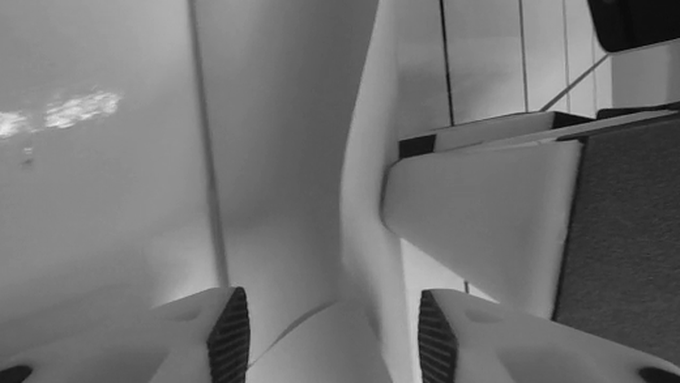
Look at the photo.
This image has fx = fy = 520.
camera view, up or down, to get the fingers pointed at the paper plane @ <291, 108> up
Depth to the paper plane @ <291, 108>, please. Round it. 13 cm
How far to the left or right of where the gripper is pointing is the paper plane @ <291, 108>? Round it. 1 cm to the left
